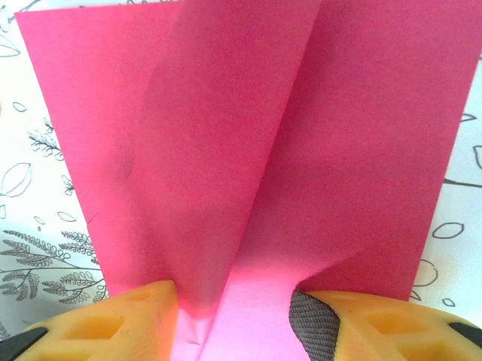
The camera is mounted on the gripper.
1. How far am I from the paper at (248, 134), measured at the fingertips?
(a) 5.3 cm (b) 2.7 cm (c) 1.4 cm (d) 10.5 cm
(a)
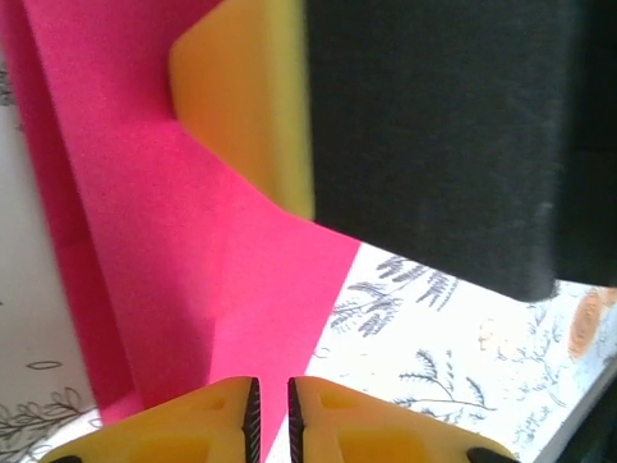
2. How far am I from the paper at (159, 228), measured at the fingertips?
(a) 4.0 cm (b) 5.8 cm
(a)
